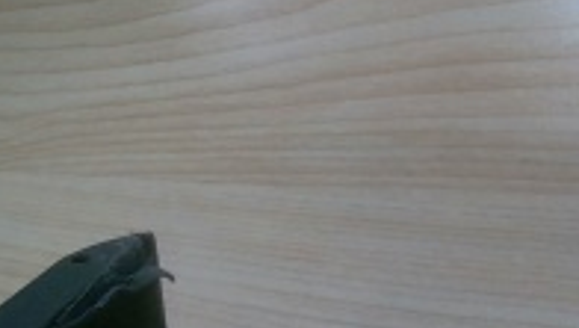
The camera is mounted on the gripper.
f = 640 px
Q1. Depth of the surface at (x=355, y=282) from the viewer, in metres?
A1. Roughly 0.132 metres.

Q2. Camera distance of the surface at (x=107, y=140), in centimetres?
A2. Roughly 18.7 centimetres.

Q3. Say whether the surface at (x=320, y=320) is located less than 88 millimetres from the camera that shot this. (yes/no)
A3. No.

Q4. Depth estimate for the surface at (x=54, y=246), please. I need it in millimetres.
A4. Roughly 167 millimetres.

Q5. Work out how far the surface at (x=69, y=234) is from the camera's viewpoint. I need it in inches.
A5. Roughly 6.6 inches.

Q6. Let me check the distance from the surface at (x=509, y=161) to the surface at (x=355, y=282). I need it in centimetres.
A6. Roughly 4.4 centimetres.

